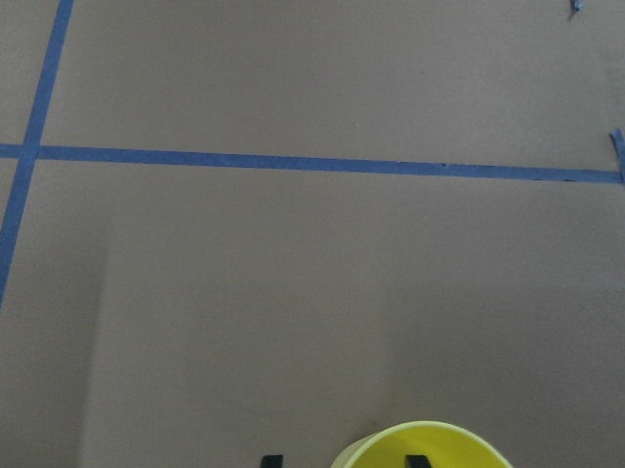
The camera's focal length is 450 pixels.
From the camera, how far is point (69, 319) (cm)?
23.6 centimetres

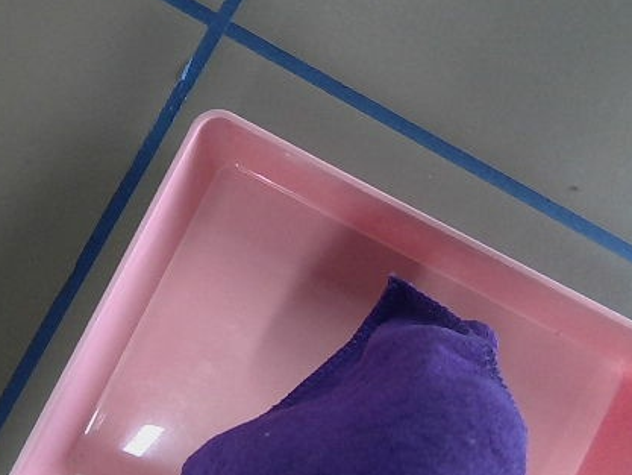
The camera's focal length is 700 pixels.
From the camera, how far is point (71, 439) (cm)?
42.5 centimetres

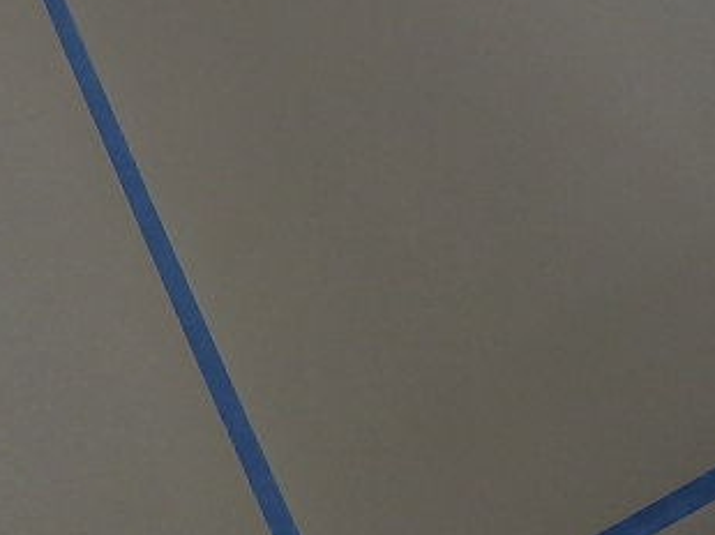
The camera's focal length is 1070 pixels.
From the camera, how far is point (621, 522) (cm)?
39.9 centimetres

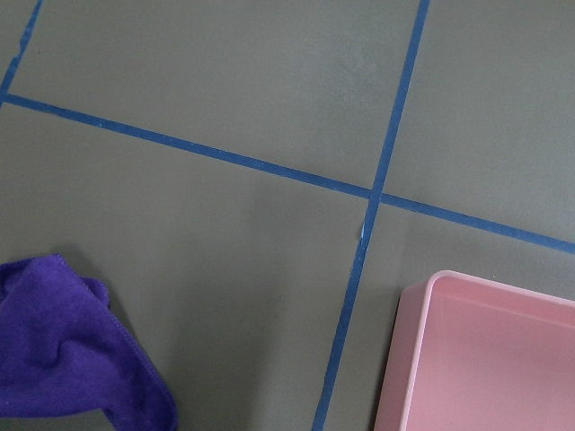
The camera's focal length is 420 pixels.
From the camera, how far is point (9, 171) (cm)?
42.0 centimetres

